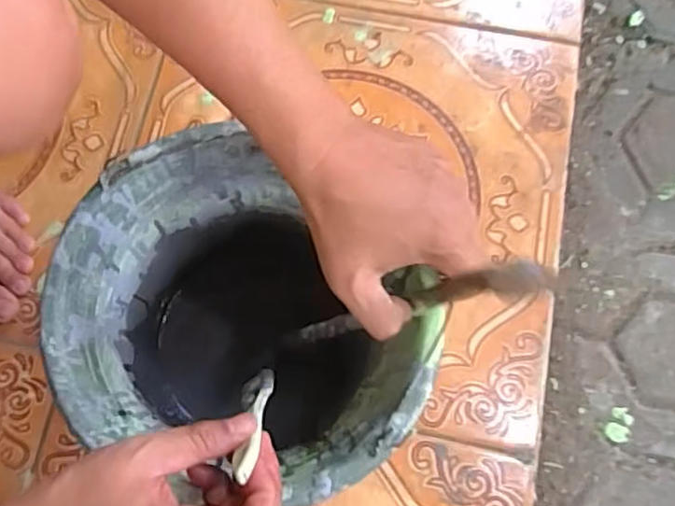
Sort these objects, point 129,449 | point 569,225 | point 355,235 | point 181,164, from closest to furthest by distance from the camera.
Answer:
point 129,449
point 355,235
point 181,164
point 569,225

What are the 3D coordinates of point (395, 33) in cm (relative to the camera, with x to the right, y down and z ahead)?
(5.5, -21.8, 67.8)

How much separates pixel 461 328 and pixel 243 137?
258 millimetres

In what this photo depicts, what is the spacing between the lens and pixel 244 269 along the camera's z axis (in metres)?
0.576

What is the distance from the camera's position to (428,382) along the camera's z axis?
1.331 feet

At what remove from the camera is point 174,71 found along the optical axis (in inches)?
25.72

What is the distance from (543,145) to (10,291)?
502mm

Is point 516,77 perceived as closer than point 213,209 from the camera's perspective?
No

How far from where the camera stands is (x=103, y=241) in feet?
1.455

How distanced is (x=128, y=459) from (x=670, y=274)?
52.5 centimetres

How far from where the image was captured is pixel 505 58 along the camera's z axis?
0.678m

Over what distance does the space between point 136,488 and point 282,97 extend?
208 millimetres

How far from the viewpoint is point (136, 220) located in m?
0.467

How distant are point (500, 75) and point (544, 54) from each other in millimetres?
50

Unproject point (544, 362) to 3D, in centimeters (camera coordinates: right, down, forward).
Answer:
(17.4, 9.4, 58.4)

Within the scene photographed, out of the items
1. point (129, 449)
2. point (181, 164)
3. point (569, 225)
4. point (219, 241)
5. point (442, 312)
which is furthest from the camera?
point (569, 225)

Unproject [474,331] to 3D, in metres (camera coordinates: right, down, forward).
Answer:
(0.116, 0.068, 0.583)

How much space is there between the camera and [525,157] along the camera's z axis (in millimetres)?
641

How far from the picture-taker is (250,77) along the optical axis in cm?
33.8

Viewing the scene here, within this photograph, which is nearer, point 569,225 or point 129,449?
point 129,449

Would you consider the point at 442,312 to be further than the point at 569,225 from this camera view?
No

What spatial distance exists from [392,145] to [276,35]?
0.290 feet

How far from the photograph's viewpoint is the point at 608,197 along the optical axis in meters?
0.661
